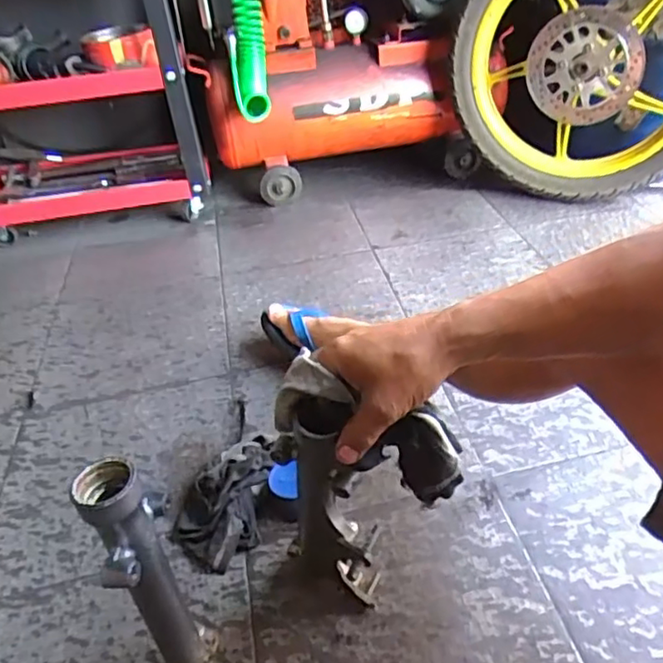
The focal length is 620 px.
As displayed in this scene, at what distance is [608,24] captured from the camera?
42.66 inches

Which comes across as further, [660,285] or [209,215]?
[209,215]

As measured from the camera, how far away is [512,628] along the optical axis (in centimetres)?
60.8

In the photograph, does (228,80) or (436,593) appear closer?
(436,593)

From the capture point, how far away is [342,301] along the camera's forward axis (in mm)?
1078

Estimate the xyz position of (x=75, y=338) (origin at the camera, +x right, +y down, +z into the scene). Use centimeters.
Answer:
(-42.4, 1.0, 106.8)

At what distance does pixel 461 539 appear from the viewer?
2.269 feet

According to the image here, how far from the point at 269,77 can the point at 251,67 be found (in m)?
0.04

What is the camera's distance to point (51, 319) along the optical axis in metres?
1.13

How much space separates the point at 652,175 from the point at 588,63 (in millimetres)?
255

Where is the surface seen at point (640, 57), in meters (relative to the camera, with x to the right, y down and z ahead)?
(0.567, -0.503, 1.085)

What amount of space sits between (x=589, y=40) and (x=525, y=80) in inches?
5.62

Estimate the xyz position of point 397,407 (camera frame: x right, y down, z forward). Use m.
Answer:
(0.048, 0.054, 0.443)

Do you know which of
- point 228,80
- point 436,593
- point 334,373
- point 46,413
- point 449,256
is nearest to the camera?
point 334,373

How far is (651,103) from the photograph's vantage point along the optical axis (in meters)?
1.15

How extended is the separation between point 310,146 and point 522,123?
1.486 ft

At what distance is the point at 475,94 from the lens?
1250mm

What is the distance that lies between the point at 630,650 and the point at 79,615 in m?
0.55

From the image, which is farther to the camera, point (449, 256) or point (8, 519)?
point (449, 256)

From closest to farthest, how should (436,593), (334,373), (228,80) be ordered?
1. (334,373)
2. (436,593)
3. (228,80)

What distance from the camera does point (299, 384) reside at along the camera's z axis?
0.47 metres

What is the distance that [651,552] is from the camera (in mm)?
650

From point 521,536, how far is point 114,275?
0.89 m
